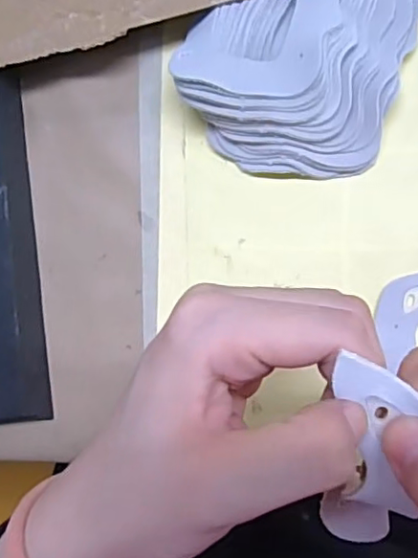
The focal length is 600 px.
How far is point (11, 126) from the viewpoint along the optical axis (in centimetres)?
31.4

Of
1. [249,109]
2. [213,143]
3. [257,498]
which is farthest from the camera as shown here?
[213,143]

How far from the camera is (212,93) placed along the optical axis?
11.00 inches

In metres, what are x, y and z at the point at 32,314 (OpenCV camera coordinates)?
(-0.089, 0.018, 0.311)

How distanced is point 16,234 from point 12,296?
0.101ft

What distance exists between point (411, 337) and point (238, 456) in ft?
0.546

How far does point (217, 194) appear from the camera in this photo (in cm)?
31.0

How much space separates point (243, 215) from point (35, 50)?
0.129 m

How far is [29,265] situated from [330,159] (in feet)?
0.530

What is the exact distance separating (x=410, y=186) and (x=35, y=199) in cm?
19.5

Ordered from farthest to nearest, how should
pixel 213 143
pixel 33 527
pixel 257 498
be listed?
pixel 213 143
pixel 33 527
pixel 257 498

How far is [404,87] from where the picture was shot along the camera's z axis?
0.295 meters

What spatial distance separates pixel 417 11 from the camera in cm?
28.7

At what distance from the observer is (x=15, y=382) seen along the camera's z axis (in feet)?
0.976

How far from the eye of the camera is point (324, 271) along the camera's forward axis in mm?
303

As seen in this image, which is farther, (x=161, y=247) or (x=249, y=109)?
(x=161, y=247)

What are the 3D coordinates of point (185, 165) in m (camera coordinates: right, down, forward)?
(-0.012, -0.059, 0.312)

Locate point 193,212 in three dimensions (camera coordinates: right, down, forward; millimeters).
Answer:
(-8, -35, 311)

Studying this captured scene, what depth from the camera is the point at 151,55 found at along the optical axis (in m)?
0.315

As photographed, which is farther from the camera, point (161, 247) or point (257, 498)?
point (161, 247)

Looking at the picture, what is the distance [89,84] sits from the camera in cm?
32.0

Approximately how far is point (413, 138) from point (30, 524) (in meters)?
0.239

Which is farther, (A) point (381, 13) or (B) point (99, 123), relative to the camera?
(B) point (99, 123)
